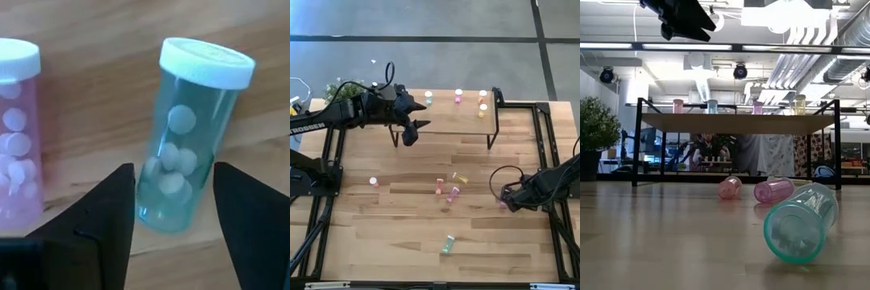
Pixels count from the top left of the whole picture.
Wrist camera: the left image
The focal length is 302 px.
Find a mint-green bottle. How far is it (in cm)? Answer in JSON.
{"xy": [187, 137], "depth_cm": 9.4}
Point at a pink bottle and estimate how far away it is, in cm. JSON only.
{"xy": [0, 132], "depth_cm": 9.4}
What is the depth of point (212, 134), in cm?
9.6
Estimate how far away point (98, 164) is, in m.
0.121
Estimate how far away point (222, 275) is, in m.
0.148
